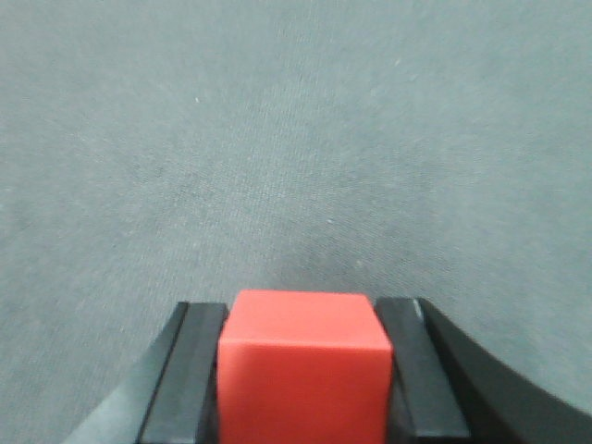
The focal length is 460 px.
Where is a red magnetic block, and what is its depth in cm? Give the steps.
Pixel: (305, 358)
Opposite edges: (217, 366), (391, 366)
Size in pixels = 391 - 217 = 174 px
Real size ≈ 3.3 cm
Distance from the camera = focal length * real size / size in pixels = 460 * 3.3 / 174 = 8.7 cm
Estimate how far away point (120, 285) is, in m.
0.271
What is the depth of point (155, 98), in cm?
33.4
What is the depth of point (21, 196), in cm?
29.9
